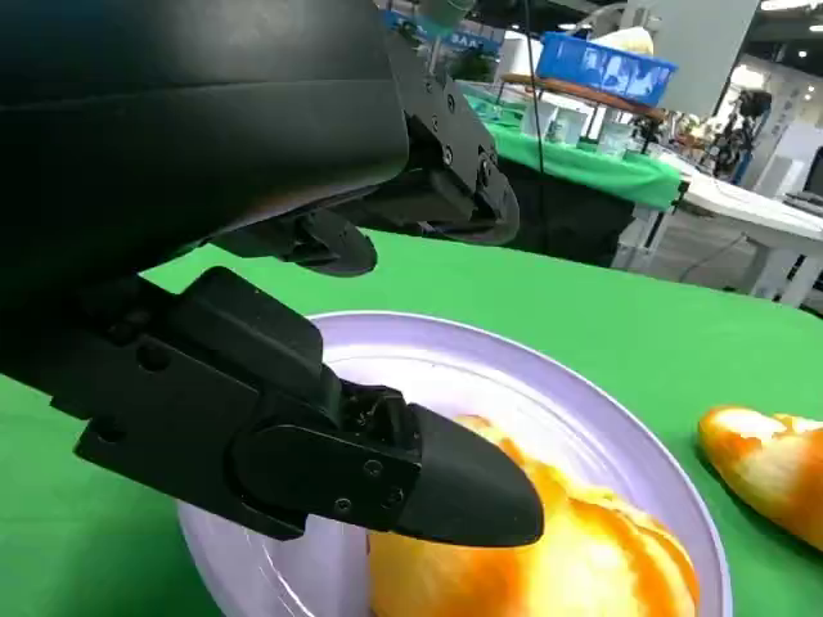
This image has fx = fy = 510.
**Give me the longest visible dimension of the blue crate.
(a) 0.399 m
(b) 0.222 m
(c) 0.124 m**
(b) 0.222 m

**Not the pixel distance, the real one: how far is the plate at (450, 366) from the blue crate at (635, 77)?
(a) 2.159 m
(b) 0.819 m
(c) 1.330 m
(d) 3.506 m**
(b) 0.819 m

